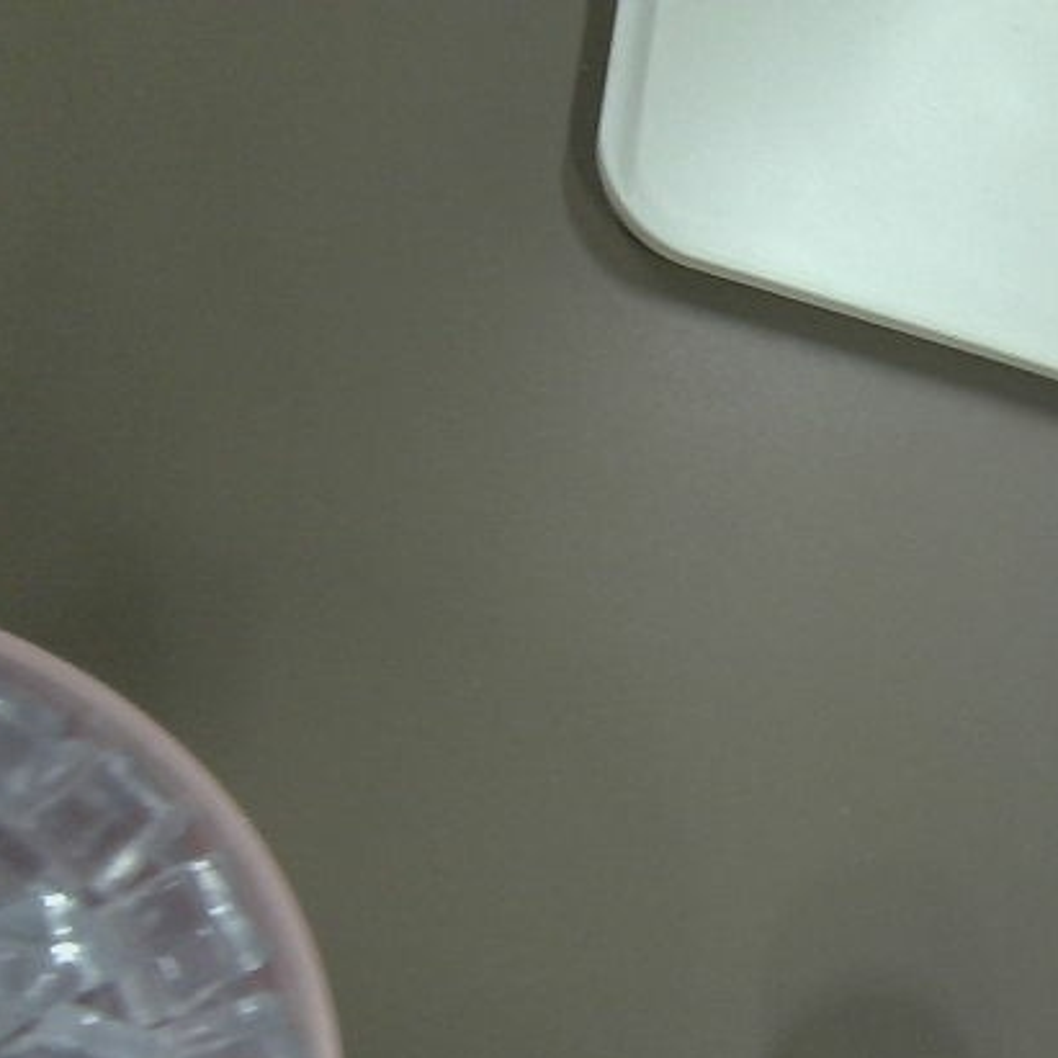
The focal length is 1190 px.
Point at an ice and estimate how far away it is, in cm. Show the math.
Pixel: (181, 933)
Opposite edges: (117, 974), (238, 905)
Apparent size = sqrt((238 - 117)**2 + (974 - 905)**2) = 139 px
Real size ~ 2.4 cm
Depth = focal length * real size / apparent size = 1190 * 2.4 / 139 = 20.5 cm
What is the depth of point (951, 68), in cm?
43.8
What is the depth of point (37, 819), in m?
0.211
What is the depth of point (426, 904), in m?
0.308
